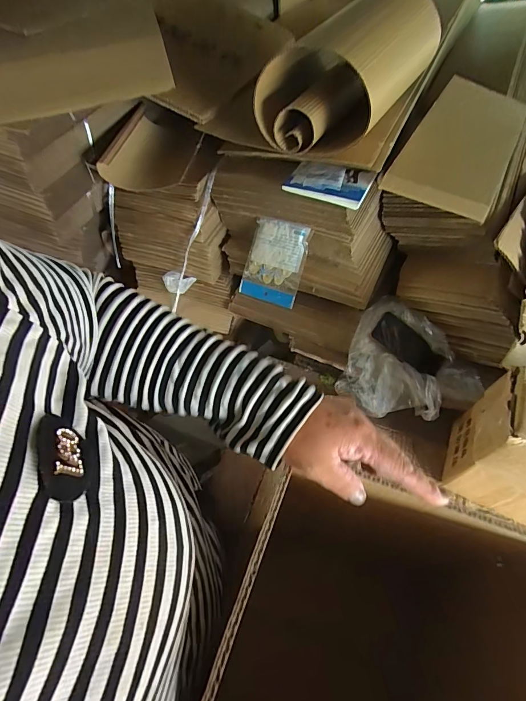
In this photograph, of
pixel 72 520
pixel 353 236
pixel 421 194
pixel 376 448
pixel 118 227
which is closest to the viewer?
pixel 72 520

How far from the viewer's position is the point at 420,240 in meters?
0.820

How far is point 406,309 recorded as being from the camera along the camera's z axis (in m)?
0.812

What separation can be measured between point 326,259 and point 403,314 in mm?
211

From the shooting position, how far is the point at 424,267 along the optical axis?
82.3 cm

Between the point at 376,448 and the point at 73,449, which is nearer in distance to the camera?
the point at 73,449

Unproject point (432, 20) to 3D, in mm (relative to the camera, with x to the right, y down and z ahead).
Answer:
(324, -630, 695)

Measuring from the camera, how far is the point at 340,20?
720 mm

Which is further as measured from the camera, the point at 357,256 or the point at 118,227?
the point at 118,227

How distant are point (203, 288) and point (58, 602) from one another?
823mm

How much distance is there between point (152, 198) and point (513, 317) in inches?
32.27

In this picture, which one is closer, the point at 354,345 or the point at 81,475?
the point at 81,475

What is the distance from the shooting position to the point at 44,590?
0.147 m

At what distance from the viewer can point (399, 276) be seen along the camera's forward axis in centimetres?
84.3

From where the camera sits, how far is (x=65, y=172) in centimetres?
84.2

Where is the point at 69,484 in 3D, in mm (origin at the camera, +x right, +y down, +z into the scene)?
(-91, 63, 170)

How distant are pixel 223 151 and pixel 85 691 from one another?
34.23 inches

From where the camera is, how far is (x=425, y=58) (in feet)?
2.464

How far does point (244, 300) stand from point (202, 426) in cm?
58.8

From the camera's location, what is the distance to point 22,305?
20.7 centimetres

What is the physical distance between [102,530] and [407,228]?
0.850 meters

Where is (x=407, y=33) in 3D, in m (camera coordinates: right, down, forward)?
(0.271, -0.596, 0.684)

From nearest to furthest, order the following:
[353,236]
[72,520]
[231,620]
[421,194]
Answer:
[72,520] → [231,620] → [421,194] → [353,236]
